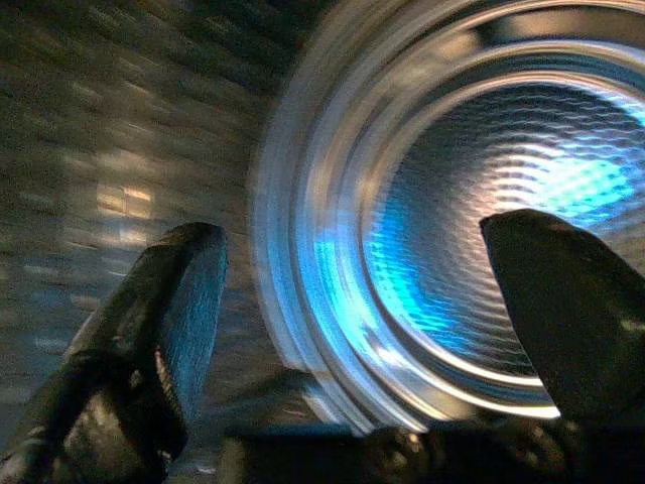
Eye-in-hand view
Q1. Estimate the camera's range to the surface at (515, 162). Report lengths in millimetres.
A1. Maybe 416 millimetres.

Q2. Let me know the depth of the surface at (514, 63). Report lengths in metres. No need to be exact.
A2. 0.40 metres or so.

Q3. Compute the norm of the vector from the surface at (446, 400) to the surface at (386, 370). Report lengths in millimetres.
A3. I'd say 74 millimetres.

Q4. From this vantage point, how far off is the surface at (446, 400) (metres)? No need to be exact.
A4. 0.46 metres.

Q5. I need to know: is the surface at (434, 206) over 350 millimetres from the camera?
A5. yes

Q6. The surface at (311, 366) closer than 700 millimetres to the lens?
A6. yes

